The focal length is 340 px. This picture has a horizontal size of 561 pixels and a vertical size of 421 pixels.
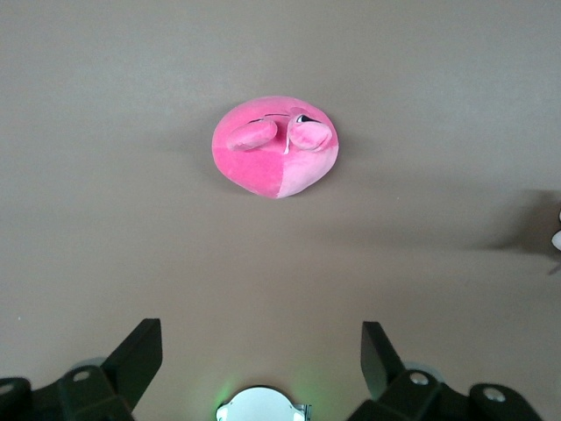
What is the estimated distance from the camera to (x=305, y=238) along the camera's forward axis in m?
0.62

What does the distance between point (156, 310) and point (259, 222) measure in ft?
0.90

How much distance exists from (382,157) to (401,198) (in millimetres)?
81

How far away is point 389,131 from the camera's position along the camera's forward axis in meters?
0.57

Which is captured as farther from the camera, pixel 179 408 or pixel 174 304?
pixel 179 408

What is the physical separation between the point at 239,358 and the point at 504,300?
527 millimetres

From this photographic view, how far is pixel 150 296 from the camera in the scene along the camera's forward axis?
25.90 inches

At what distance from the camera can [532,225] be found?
0.60 m

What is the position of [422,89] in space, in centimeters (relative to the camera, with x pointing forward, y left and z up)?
(55.0, -22.8, 20.3)

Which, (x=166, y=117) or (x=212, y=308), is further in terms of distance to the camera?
(x=212, y=308)

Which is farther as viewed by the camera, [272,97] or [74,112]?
[74,112]

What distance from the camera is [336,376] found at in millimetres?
693

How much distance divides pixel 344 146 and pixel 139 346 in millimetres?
501

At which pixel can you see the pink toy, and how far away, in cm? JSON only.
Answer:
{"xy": [275, 146], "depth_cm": 43.2}

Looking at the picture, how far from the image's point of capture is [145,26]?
53.5cm

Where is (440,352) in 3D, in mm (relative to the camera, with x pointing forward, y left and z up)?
(672, -314, -275)

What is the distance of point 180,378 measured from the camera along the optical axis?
2.316 feet

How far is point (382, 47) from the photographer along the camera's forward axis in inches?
21.09
